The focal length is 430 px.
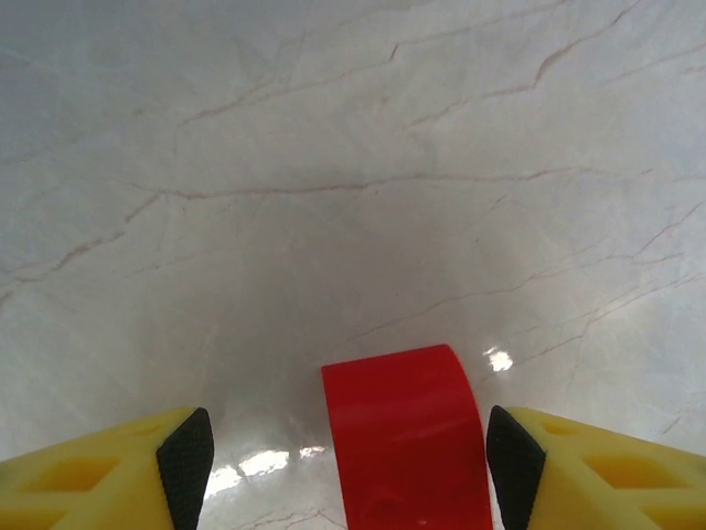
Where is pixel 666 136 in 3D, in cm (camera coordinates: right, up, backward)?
(7.9, 3.2, -10.6)

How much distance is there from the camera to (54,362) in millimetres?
97

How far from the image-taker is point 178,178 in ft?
0.310

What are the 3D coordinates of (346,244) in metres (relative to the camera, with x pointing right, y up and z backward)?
(0.000, 0.005, -0.100)

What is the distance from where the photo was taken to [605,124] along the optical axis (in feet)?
0.340

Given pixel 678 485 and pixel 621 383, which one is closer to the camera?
pixel 678 485

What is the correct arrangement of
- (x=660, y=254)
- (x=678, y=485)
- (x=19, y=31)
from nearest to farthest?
(x=678, y=485)
(x=19, y=31)
(x=660, y=254)

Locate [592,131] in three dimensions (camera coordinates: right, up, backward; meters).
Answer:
(0.059, 0.032, -0.103)

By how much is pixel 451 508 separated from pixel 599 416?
0.173 feet

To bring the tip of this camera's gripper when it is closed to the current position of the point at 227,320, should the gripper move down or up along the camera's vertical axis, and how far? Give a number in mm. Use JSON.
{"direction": "up", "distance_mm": 23}

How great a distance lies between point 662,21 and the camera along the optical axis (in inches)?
4.01

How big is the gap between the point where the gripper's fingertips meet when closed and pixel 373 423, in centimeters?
0.6

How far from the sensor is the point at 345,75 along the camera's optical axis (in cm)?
9.5

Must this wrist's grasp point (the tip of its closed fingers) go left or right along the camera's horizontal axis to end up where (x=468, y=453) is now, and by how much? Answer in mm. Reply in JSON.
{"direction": "right", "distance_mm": 24}

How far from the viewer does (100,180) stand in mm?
93

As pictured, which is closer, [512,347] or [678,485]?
[678,485]

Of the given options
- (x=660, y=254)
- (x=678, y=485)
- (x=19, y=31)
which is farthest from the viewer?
(x=660, y=254)

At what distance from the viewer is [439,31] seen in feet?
0.316

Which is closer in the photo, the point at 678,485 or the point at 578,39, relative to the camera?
the point at 678,485

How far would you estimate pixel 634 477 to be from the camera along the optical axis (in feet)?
0.224

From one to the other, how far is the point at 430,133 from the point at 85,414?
10.3 centimetres

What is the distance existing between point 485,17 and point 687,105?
0.055 m

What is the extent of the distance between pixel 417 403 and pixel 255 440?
41mm

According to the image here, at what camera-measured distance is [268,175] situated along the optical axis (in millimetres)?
96

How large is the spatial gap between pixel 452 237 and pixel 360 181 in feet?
0.085

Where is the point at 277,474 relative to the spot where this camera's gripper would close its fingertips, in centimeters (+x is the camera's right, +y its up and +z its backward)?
(-1.8, -1.6, -1.3)

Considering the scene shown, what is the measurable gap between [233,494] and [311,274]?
0.189 ft
